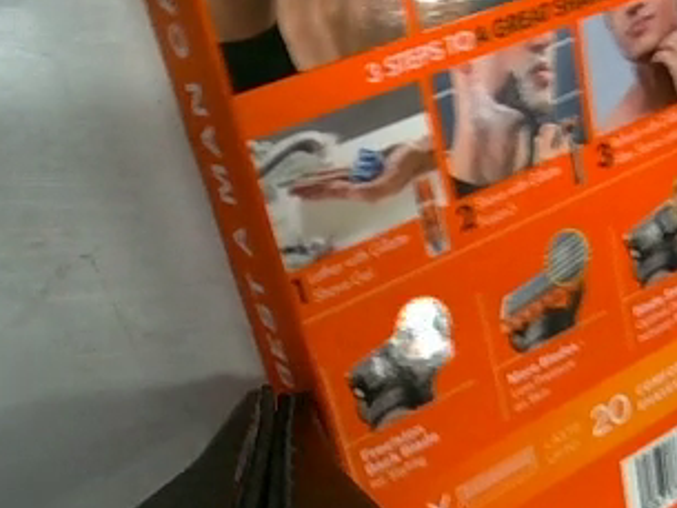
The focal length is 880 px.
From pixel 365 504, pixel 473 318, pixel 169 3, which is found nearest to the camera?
pixel 365 504

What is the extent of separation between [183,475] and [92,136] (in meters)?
0.061

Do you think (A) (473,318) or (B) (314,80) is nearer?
(B) (314,80)

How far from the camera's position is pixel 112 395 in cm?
14.5

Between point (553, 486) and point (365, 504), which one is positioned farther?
point (553, 486)

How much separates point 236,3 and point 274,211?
29 mm

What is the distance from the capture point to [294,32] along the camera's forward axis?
0.401 feet

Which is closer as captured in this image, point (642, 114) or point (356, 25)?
point (356, 25)

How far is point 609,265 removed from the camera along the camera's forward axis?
160 mm

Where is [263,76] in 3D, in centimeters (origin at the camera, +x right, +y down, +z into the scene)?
(-1.0, -2.4, 12.1)

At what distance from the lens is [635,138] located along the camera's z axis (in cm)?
15.6

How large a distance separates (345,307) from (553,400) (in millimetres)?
49

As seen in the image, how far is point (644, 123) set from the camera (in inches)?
6.18

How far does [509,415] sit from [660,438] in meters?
0.042

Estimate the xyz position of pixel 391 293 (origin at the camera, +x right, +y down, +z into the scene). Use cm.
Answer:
(0.8, 0.6, 13.8)

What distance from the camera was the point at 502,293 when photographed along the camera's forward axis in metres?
0.149

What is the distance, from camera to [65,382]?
0.141m

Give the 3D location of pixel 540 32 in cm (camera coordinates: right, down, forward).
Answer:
(3.2, -3.5, 14.2)

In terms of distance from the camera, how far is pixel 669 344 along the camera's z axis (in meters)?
0.172

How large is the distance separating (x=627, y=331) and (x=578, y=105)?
4.5cm

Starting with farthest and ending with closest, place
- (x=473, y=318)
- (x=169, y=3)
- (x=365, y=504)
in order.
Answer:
(x=473, y=318) > (x=169, y=3) > (x=365, y=504)

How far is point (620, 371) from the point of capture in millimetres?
167

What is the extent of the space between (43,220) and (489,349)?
7.6 cm
